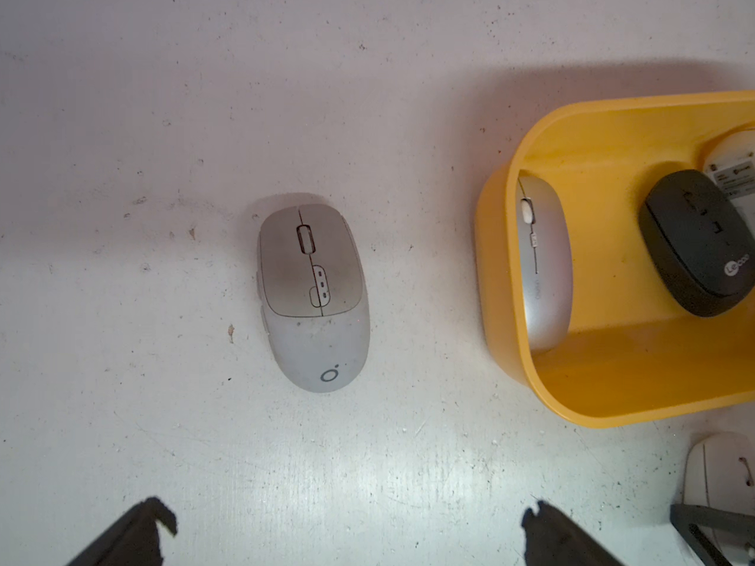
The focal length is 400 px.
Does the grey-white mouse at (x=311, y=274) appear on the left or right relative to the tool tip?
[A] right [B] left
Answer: [B] left
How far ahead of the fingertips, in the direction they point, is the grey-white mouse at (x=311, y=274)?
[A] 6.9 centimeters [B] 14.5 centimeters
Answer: [B] 14.5 centimeters
